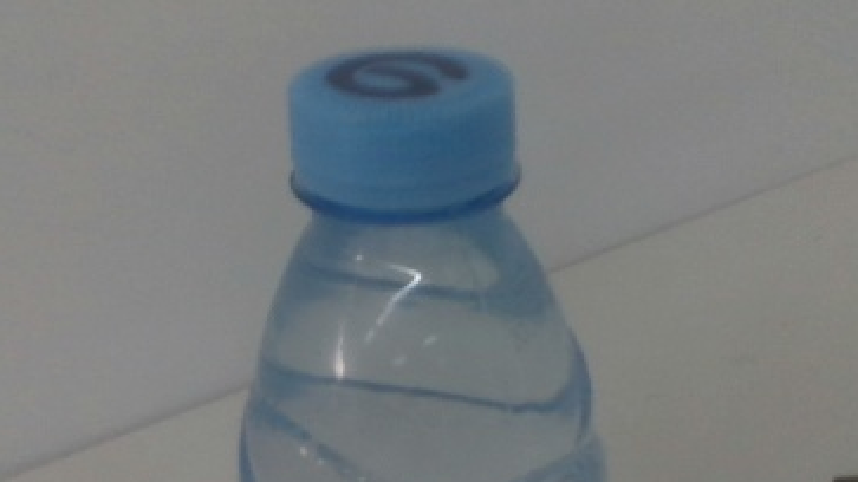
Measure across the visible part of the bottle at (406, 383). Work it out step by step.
Physical size ≈ 11.4 cm
Opposite edges: (254, 383), (587, 383)
Size in the image = 587 - 254 = 333 px
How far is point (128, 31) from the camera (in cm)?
30.3
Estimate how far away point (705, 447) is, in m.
0.336
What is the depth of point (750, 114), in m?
0.484
